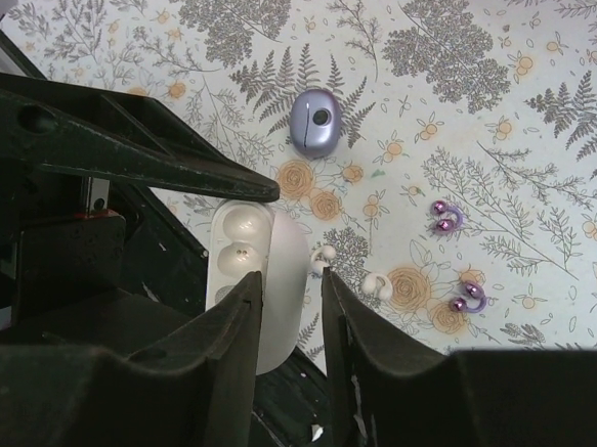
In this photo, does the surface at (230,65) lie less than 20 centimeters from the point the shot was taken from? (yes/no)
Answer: No.
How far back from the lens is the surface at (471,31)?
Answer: About 36.6 centimeters.
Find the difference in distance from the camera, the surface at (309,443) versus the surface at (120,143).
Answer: About 23.8 centimeters.
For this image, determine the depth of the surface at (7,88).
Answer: About 12.6 centimeters.
